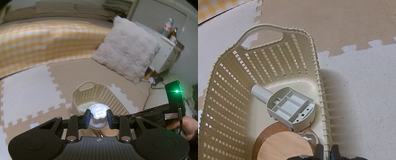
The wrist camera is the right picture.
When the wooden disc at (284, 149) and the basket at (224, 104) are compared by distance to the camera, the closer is the wooden disc.
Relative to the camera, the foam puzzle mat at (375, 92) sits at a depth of 0.25 m.
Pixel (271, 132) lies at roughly 0.25 m from the camera.
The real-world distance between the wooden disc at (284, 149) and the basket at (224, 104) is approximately 0.10 m.
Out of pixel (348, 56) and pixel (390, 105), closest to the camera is pixel (390, 105).
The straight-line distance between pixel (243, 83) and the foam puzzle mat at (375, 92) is 0.20 m.
